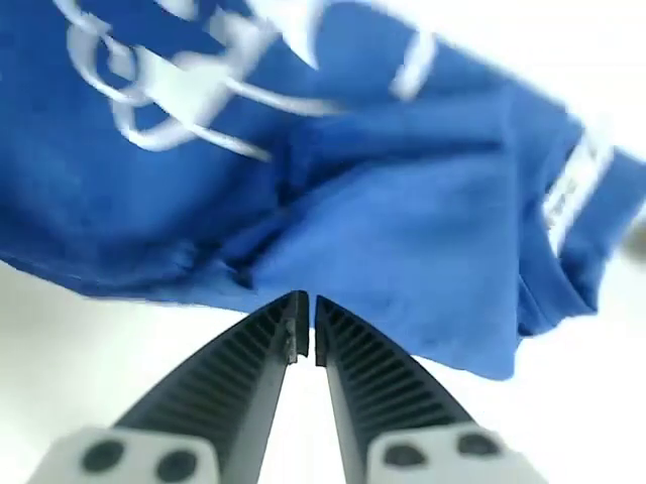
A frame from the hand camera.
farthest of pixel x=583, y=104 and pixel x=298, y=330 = Pixel x=583, y=104.
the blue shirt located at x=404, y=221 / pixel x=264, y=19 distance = 3 inches.
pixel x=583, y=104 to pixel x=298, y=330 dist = 5 inches.
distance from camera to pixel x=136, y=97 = 6 inches.
